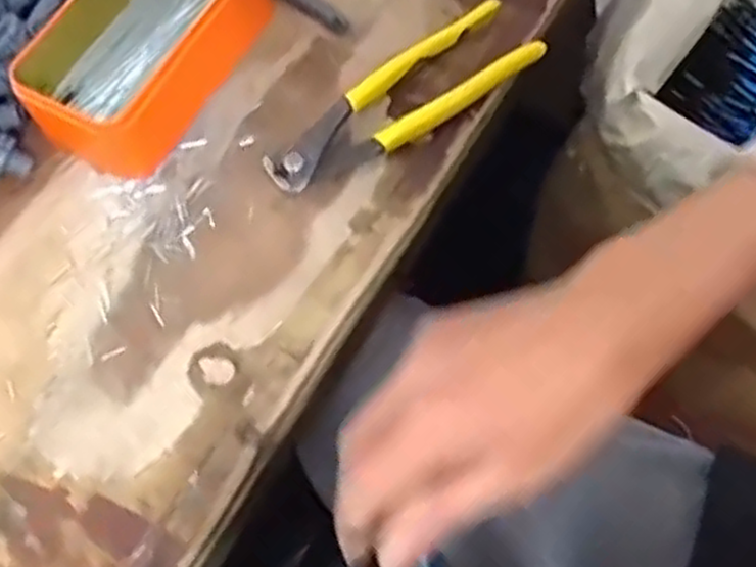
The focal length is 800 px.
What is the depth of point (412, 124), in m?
0.428
